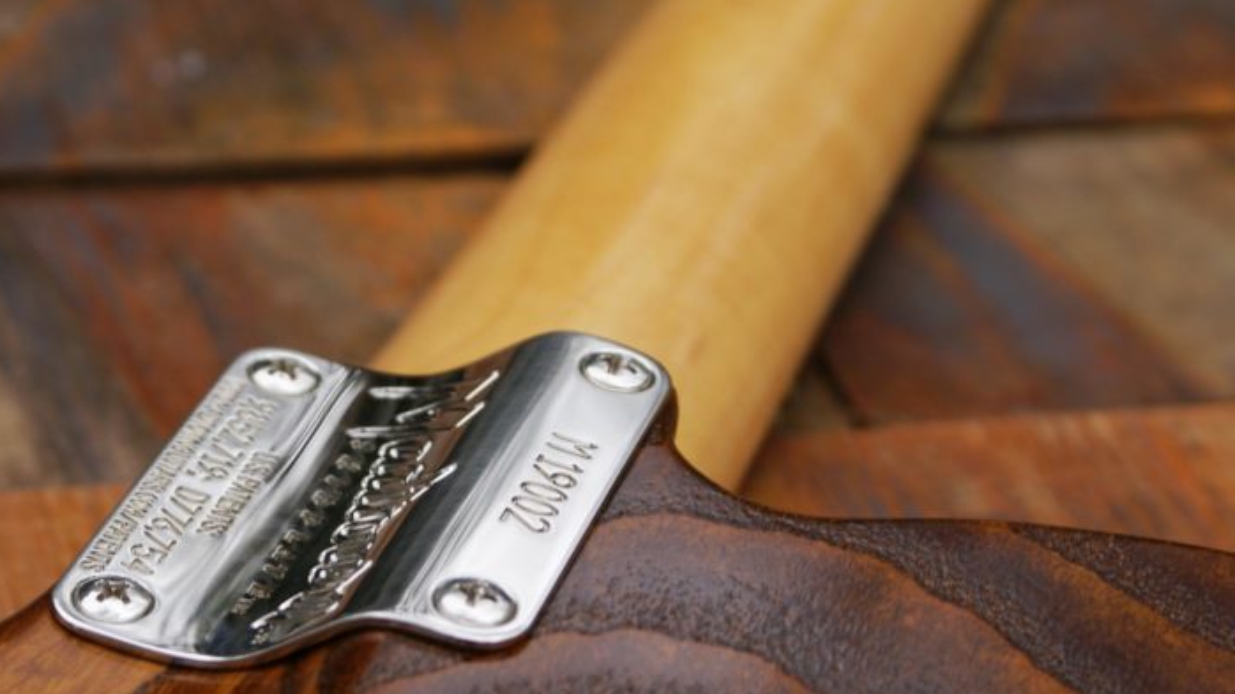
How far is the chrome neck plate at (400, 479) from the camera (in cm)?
40.3
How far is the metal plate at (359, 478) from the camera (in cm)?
40.3
